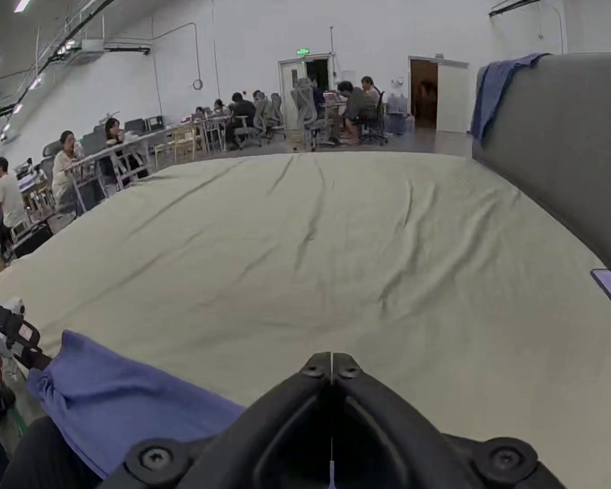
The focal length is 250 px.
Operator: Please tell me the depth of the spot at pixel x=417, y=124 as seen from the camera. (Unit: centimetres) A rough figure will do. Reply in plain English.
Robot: In this image, the depth of the spot at pixel x=417, y=124 is roughly 610 centimetres.
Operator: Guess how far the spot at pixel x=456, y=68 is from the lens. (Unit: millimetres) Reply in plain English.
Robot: The spot at pixel x=456, y=68 is at a depth of 4795 millimetres.
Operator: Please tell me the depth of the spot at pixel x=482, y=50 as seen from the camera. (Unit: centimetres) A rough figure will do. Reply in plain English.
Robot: Along the camera's viewing axis, the spot at pixel x=482, y=50 is 426 centimetres out.
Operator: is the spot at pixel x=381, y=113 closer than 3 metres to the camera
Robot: nope
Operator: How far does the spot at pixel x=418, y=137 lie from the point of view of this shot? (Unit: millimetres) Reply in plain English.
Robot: Looking through the camera, the spot at pixel x=418, y=137 is about 4852 millimetres away.
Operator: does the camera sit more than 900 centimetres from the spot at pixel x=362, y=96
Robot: nope
